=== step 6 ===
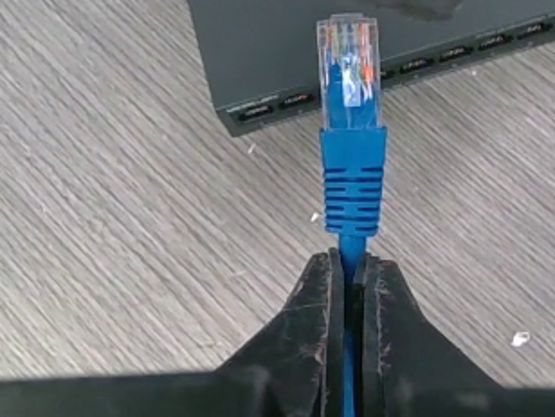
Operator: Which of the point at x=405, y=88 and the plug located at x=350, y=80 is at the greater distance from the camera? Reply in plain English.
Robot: Of the point at x=405, y=88 and the plug located at x=350, y=80, the one farther from the camera is the point at x=405, y=88.
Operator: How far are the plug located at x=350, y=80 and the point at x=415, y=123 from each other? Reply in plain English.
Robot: The distance separating the plug located at x=350, y=80 and the point at x=415, y=123 is roughly 11.9 centimetres.
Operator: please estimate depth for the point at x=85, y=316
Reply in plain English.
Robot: The camera sees the point at x=85, y=316 at a depth of 25.2 centimetres.
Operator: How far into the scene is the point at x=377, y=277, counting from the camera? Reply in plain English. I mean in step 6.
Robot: The range from the camera to the point at x=377, y=277 is 12.6 centimetres.
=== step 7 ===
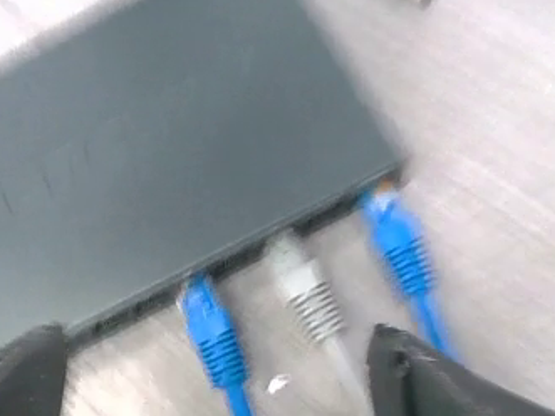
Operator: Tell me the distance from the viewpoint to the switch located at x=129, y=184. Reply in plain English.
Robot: In this image, the depth of the switch located at x=129, y=184 is roughly 20.0 centimetres.
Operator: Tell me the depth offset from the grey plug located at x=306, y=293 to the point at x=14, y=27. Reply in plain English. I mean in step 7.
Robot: The distance from the camera to the point at x=14, y=27 minus the distance to the grey plug located at x=306, y=293 comes out to 6.7 centimetres.
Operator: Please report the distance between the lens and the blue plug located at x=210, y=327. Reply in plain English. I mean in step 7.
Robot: In camera coordinates, the blue plug located at x=210, y=327 has a depth of 19.0 centimetres.
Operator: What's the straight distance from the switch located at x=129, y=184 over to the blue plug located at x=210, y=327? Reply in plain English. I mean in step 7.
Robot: distance from the switch located at x=129, y=184 to the blue plug located at x=210, y=327 is roughly 5.0 centimetres
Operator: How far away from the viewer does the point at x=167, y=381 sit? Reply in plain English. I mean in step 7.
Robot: The point at x=167, y=381 has a depth from the camera of 20.3 centimetres.
